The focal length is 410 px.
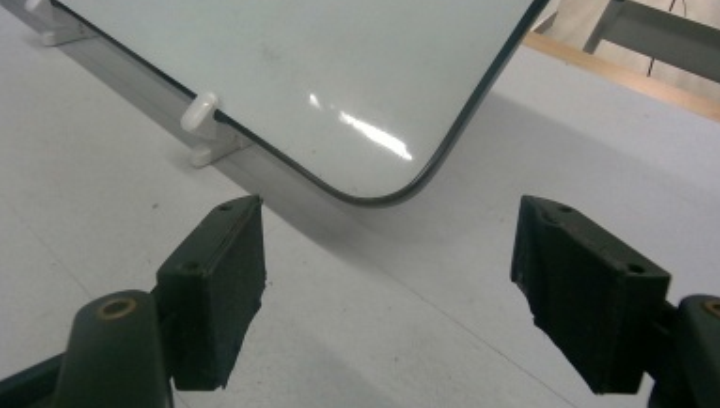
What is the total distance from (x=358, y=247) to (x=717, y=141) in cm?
29.4

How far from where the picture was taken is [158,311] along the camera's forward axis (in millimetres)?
69

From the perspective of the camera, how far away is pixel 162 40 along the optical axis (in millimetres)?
221

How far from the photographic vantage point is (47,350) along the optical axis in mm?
144

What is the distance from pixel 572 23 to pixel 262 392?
8.395 feet

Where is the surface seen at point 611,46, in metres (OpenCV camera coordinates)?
(1.165, -0.731, 1.891)

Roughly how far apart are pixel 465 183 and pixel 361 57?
9.6 centimetres

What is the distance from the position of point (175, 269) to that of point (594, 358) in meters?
0.08

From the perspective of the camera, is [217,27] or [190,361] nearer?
[190,361]

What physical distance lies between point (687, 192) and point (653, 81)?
0.667 feet

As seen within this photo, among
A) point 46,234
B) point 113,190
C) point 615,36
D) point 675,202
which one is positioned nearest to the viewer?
point 46,234

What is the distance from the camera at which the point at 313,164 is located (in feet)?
0.60

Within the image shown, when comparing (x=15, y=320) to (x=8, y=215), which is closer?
(x=15, y=320)

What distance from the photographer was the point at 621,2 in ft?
4.54

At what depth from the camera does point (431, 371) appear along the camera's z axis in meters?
0.16

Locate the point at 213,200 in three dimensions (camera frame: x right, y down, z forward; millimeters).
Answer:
(-73, -2, 202)

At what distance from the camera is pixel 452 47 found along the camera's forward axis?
17.2 centimetres

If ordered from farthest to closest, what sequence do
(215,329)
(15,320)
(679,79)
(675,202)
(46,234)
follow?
(679,79)
(675,202)
(46,234)
(15,320)
(215,329)

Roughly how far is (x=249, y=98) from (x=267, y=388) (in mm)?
130

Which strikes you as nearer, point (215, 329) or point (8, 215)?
point (215, 329)

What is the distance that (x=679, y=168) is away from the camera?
0.901 ft

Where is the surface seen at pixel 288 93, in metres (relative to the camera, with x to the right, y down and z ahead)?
(-0.034, -0.052, 0.191)

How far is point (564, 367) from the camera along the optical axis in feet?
0.55
